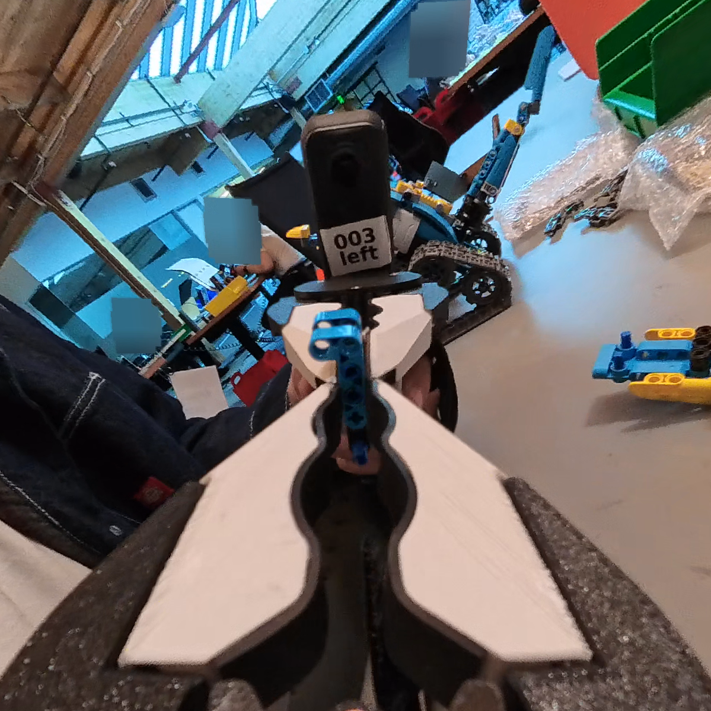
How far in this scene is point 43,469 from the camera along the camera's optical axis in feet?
1.02

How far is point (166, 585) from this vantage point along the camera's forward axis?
69 mm

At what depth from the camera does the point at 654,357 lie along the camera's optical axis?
0.781 ft

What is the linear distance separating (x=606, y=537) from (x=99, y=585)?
0.20m

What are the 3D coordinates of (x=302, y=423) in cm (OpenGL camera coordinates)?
(-1.2, -1.7, -11.2)

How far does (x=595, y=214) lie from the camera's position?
45.8 centimetres

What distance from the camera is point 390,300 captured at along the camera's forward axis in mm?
239

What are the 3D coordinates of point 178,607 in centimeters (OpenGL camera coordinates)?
(-2.6, -3.7, -6.5)

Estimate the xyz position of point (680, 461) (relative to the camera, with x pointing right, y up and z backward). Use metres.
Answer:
(0.142, -0.048, -0.201)

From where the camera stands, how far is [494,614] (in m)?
0.06

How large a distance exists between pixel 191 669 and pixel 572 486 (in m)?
0.22

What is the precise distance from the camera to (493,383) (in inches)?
13.95

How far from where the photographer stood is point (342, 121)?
0.870 feet

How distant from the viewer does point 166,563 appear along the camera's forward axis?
0.07 metres
